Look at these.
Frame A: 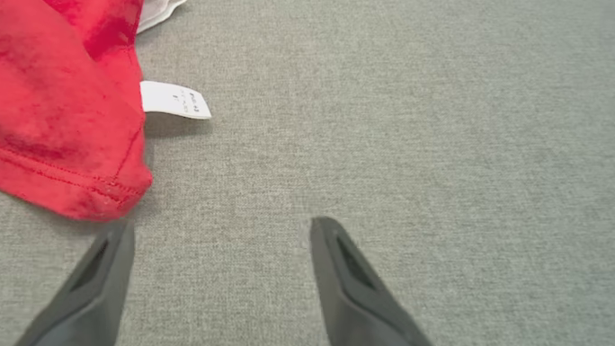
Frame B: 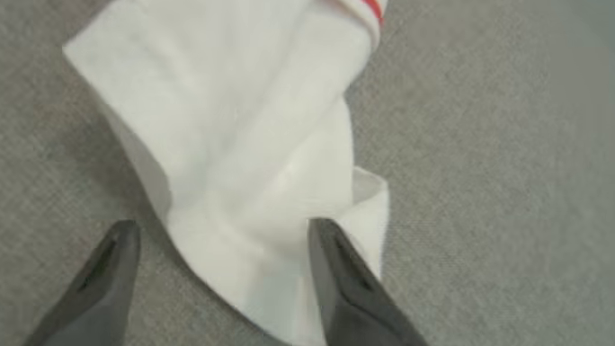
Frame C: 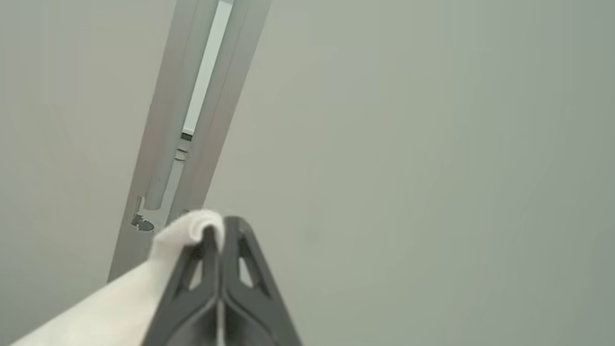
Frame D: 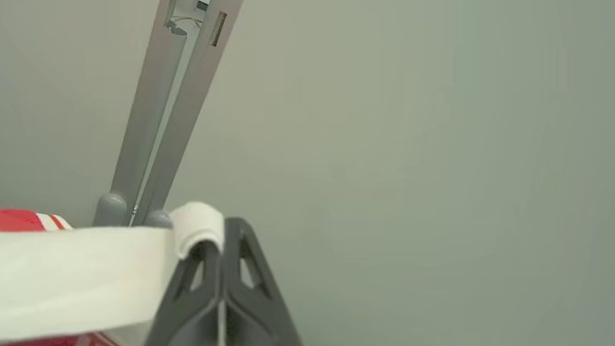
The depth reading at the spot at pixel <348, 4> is 0.471 m.
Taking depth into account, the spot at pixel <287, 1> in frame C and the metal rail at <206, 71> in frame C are 0.102 m apart.
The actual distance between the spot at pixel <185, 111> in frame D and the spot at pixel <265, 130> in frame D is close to 0.097 m.
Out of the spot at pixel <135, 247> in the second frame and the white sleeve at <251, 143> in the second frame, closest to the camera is the spot at pixel <135, 247> in the second frame.
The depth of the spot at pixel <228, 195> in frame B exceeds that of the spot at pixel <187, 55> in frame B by 0.027 m.
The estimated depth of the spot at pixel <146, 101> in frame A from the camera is 0.197 m.
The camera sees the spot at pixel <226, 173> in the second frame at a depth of 0.111 m.
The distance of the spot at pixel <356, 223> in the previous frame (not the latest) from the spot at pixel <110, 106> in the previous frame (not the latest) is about 0.292 m.
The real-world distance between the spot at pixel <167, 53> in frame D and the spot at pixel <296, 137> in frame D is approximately 0.176 m.
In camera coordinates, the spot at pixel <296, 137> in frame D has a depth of 0.531 m.
